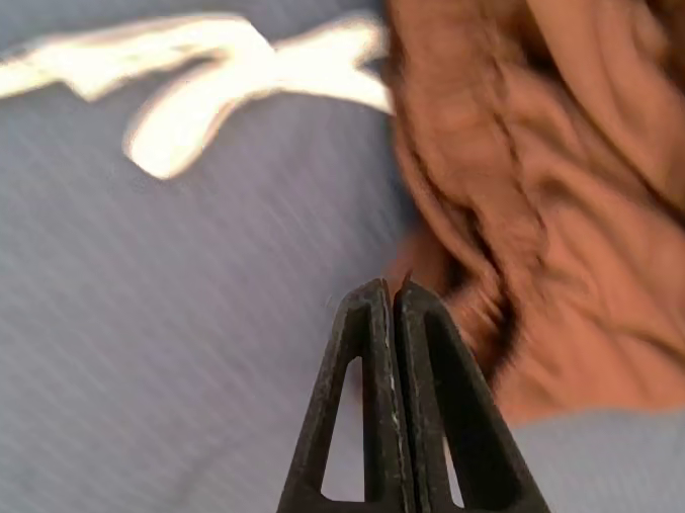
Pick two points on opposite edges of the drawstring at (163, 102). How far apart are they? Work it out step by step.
Real size ≈ 5.5 cm
Edge pixels: (149, 19), (176, 175)
Apparent size = √((176 − 149)² + (175 − 19)²) = 158 px
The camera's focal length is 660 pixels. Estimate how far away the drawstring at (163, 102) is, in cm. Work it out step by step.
Distance = focal length × real size / apparent size = 660 × 5.5 / 158 = 23.0 cm
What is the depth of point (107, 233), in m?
0.251
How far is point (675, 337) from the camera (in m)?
0.286
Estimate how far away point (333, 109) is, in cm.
26.9
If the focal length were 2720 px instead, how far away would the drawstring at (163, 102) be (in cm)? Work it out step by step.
Distance = focal length × real size / apparent size = 2720 × 5.5 / 158 = 94.7 cm
